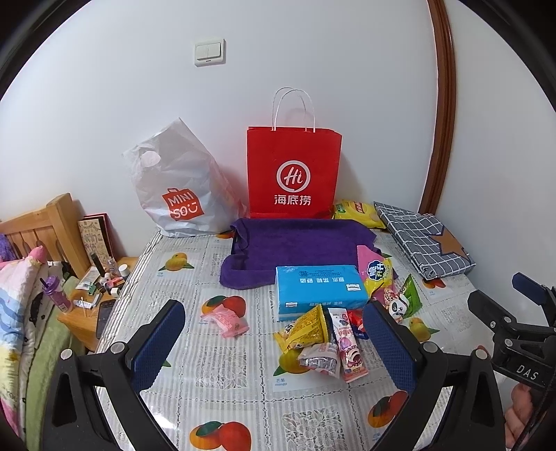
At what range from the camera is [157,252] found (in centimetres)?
49.5

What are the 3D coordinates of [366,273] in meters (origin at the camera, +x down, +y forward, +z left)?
(0.058, 0.361, -0.168)

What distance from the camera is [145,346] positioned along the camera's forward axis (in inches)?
2.56

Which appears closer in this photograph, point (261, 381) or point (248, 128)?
point (261, 381)

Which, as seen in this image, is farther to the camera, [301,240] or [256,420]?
[301,240]

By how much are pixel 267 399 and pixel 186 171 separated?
1.506ft

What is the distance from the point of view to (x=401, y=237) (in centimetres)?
51.0

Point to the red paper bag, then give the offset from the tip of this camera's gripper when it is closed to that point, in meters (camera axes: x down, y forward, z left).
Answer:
(293, 173), offset (-0.202, 0.381, -0.048)

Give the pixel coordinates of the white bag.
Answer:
(177, 187)

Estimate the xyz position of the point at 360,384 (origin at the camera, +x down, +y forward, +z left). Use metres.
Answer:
(0.214, 0.246, -0.128)

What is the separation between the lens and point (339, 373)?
264 mm

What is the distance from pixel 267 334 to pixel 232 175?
0.476 meters

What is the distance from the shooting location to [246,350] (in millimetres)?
303

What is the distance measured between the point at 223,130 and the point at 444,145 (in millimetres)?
771

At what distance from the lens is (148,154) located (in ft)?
1.199

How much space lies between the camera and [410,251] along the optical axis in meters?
0.471

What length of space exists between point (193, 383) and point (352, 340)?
0.815 feet

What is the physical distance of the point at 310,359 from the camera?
0.889ft

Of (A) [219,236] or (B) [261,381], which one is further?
(A) [219,236]
